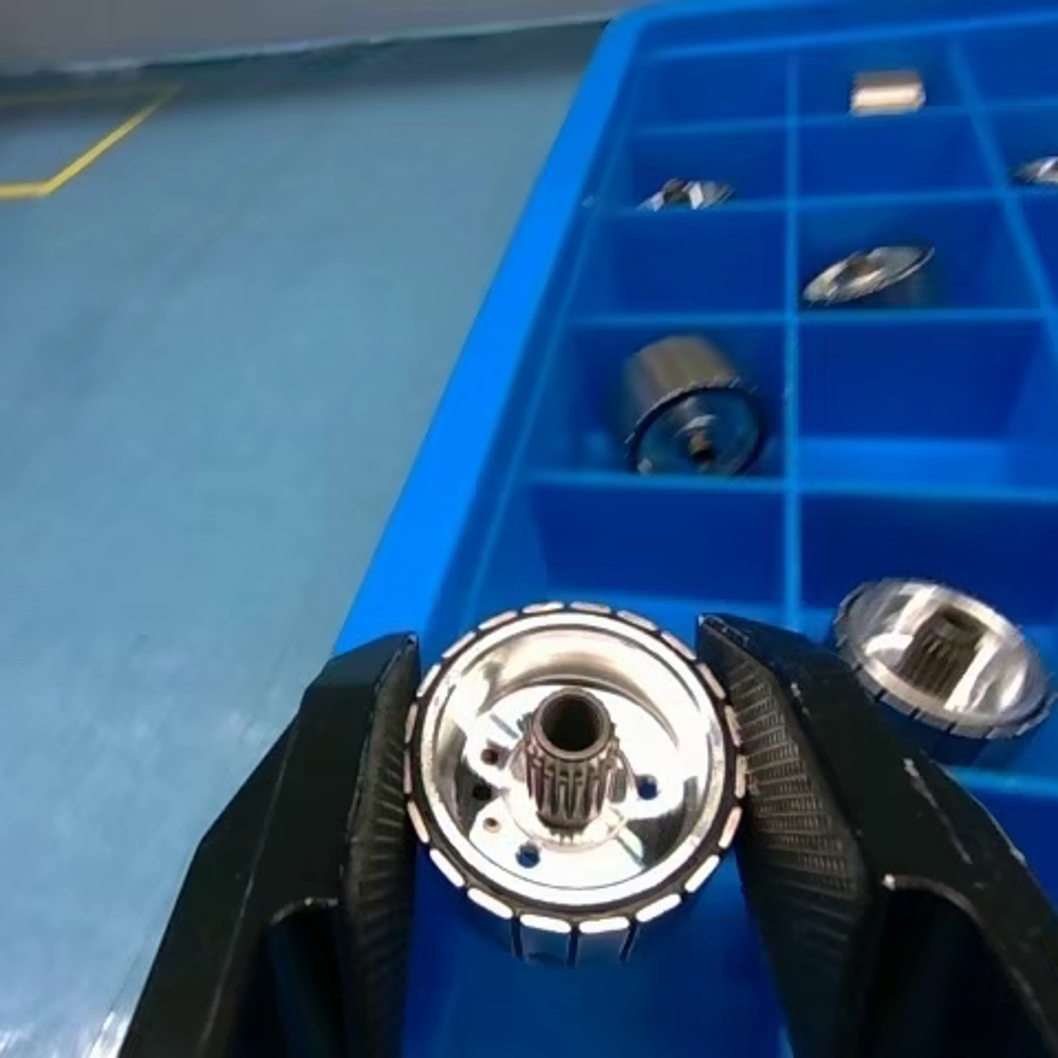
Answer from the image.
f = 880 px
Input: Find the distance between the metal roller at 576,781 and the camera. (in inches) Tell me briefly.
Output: From the viewpoint of this photo, the metal roller at 576,781 is 3.3 in away.
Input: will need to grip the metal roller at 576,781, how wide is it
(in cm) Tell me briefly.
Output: The metal roller at 576,781 measures 3.5 cm across.
